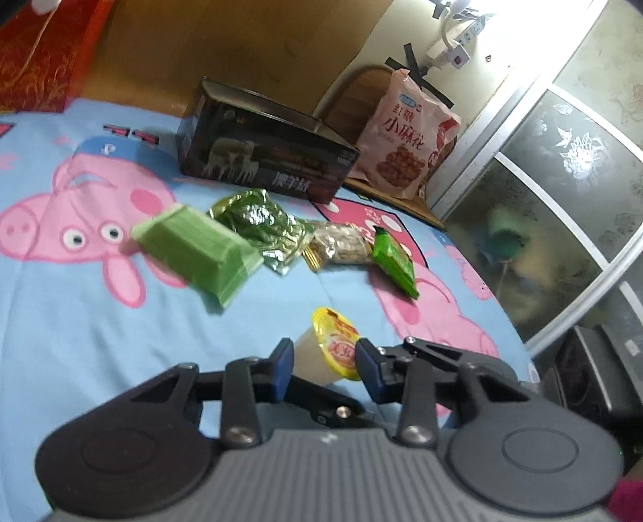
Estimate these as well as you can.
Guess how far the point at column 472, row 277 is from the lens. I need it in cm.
Roughly 52.3 centimeters from the viewpoint.
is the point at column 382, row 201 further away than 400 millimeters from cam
yes
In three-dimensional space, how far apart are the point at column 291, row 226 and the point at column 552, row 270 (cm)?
roughly 61.9 centimeters
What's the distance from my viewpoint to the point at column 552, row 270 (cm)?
I'd estimate 55.1 centimeters.
